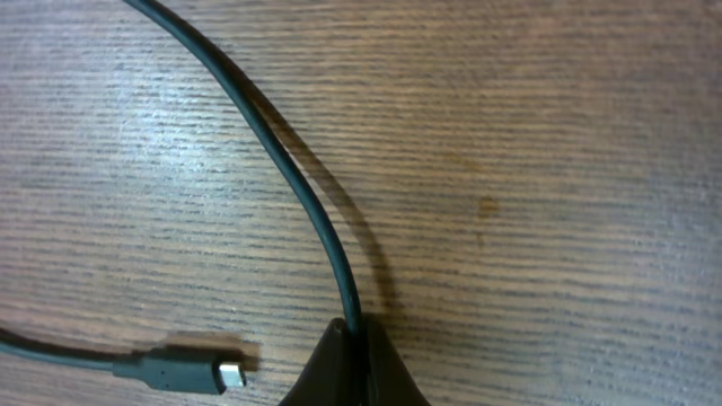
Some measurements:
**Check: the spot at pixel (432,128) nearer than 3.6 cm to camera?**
no

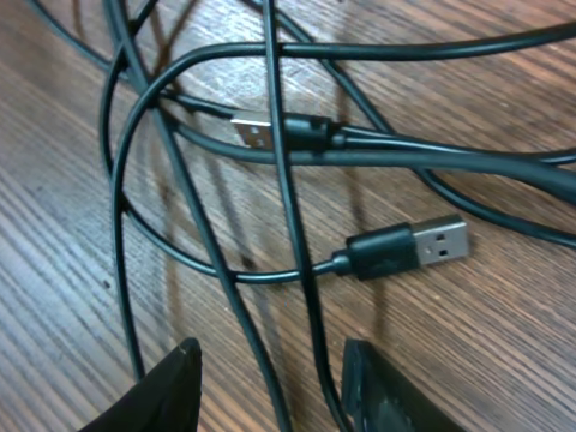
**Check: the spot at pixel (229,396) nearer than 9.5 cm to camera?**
no

